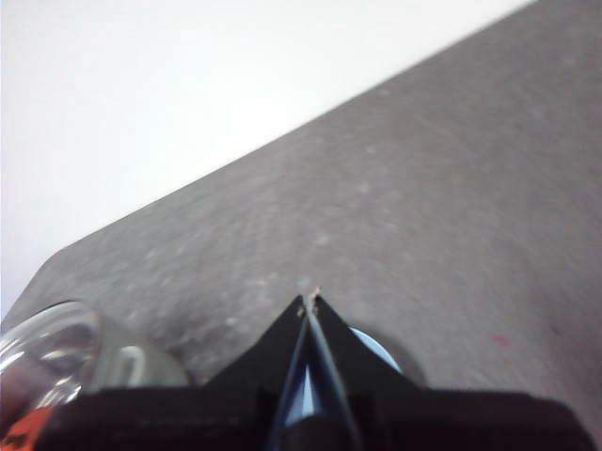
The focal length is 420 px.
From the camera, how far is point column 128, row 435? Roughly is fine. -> 5 cm
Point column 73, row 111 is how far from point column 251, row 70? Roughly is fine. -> 35 cm
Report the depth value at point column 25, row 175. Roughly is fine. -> 89 cm
